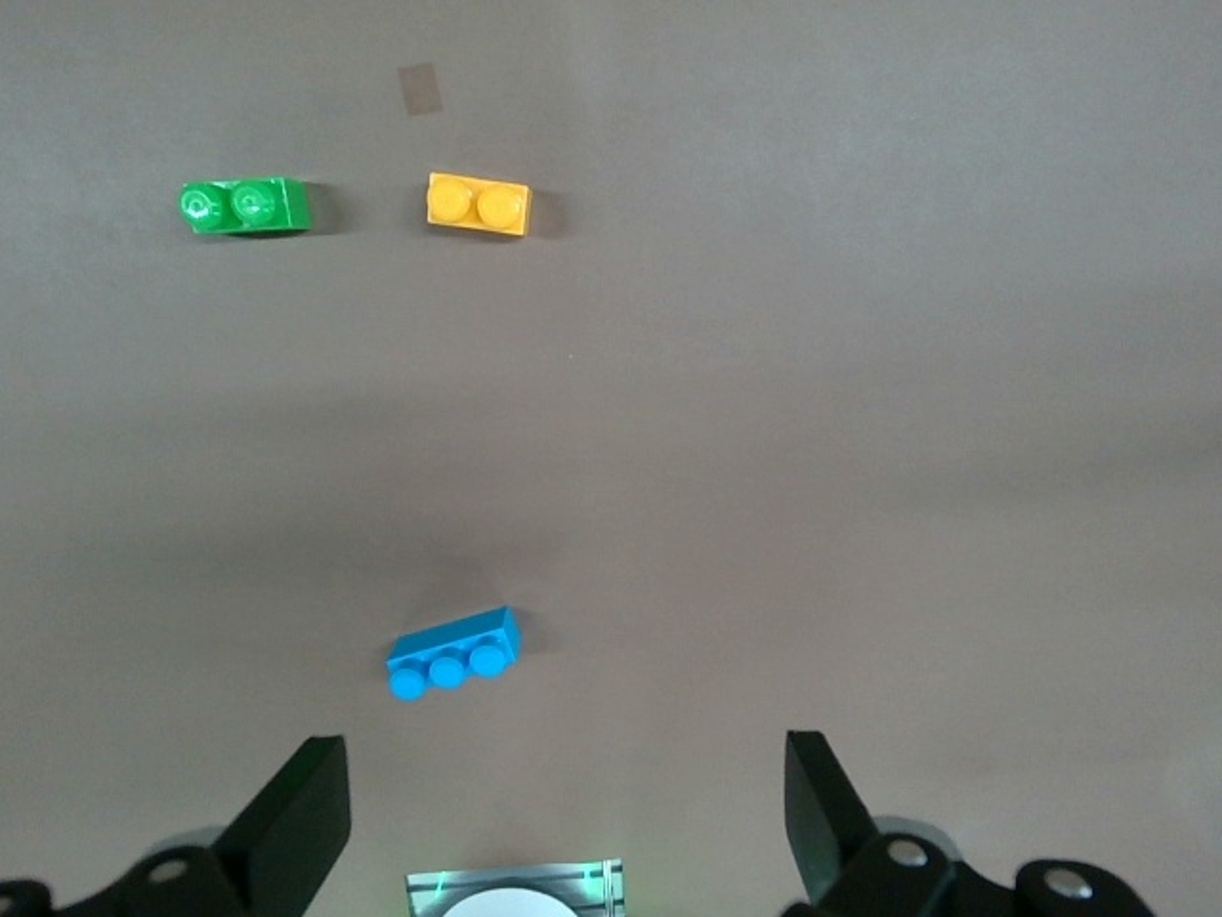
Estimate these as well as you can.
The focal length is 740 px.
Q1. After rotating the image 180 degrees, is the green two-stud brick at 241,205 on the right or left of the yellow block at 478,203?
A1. Right

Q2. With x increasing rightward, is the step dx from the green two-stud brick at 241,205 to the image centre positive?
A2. Yes

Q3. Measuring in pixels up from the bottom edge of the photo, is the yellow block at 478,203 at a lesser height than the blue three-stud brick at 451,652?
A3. No

